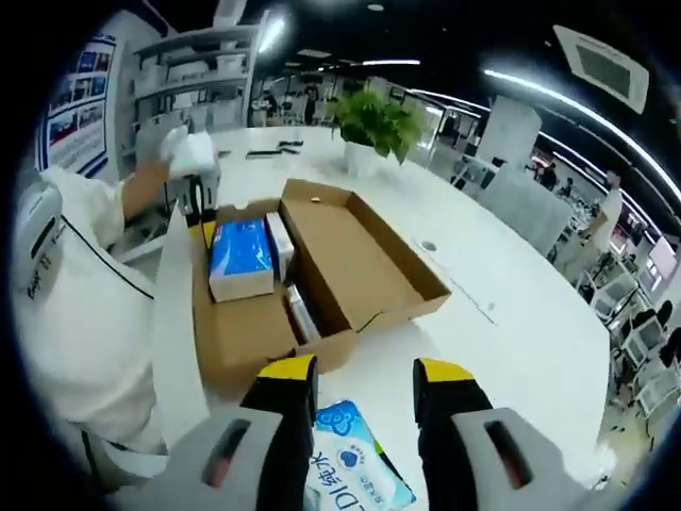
The depth of the spot at (x=432, y=99) exceeds that of the table located at (x=512, y=319) by 376.5 cm.
The depth of the spot at (x=512, y=106) is 324.2 cm.
In camera coordinates, the spot at (x=382, y=345) has a depth of 30.8 cm.
In this photo, of the spot at (x=405, y=358) and the spot at (x=537, y=172), the one closer to the camera is the spot at (x=405, y=358).
Going straight from the table located at (x=512, y=319) to the spot at (x=432, y=99) covers 566.3 cm.
The depth of the spot at (x=242, y=87) is 154.1 cm.
The spot at (x=537, y=349) lies at roughly 34.0 cm from the camera.
